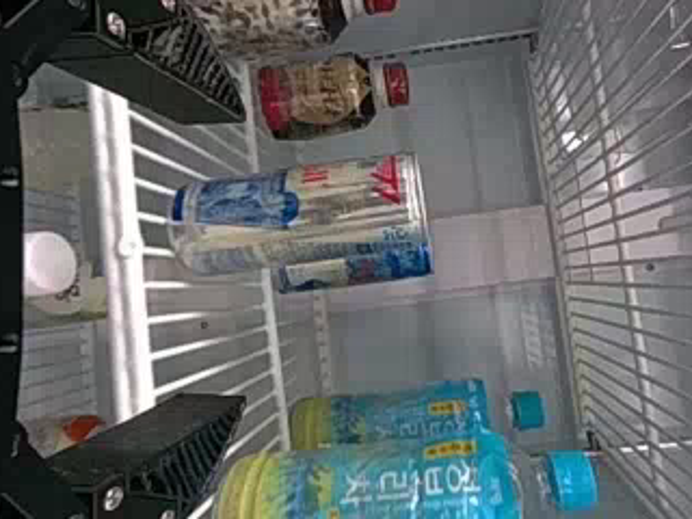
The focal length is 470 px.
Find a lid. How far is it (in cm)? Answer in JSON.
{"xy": [571, 481], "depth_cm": 25.4}
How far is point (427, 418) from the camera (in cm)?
36.4
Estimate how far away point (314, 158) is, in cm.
56.3
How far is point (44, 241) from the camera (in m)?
0.289
